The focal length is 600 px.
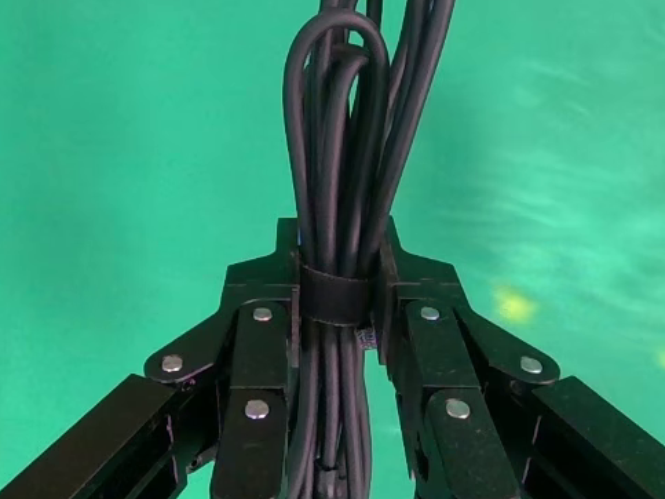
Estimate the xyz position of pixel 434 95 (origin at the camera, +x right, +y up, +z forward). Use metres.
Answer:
(0.041, 0.063, 0.246)

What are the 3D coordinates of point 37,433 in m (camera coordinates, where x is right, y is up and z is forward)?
(-0.165, -0.103, 0.329)

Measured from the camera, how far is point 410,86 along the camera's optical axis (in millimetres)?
136

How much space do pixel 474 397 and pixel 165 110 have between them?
8.61 inches

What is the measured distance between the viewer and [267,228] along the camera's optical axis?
274 mm

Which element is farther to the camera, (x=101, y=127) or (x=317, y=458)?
(x=101, y=127)

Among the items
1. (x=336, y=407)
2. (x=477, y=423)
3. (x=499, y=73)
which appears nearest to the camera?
(x=477, y=423)

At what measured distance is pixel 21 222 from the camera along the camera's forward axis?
0.30 metres

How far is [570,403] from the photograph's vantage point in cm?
10.2

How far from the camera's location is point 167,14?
0.26m

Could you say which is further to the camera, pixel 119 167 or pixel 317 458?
pixel 119 167

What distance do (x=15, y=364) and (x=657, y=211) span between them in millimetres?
321

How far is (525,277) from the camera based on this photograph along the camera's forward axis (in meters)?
0.26

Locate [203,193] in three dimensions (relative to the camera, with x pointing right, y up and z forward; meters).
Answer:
(-0.061, 0.026, 0.278)

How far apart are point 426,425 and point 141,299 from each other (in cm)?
22.8

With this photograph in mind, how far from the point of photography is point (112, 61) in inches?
10.73

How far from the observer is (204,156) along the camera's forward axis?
273 millimetres

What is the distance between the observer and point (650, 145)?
23.3 centimetres

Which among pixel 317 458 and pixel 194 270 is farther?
pixel 194 270

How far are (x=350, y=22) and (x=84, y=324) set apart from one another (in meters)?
0.24

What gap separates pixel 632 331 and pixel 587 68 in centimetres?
10.8

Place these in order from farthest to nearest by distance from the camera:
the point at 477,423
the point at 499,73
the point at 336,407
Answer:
the point at 499,73 → the point at 336,407 → the point at 477,423

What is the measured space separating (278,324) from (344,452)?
5.2cm
